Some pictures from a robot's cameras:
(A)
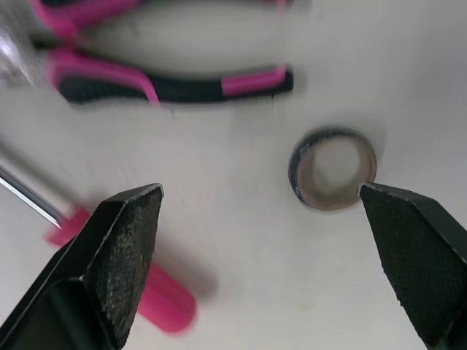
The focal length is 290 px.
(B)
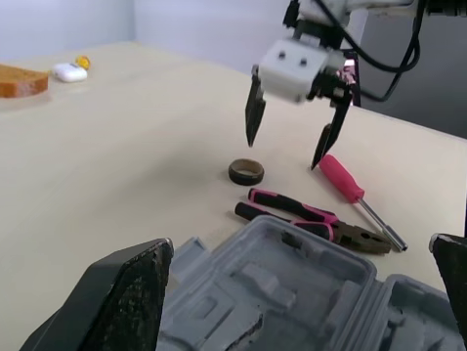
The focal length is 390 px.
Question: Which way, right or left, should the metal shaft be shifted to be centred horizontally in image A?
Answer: right

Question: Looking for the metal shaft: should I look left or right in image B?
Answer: right

